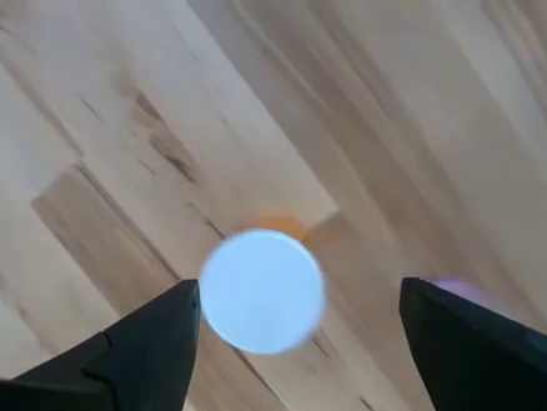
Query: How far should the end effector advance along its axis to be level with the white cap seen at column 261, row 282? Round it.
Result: I'd say 2 cm.
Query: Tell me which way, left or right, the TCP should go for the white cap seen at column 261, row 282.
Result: The white cap seen at column 261, row 282? left.
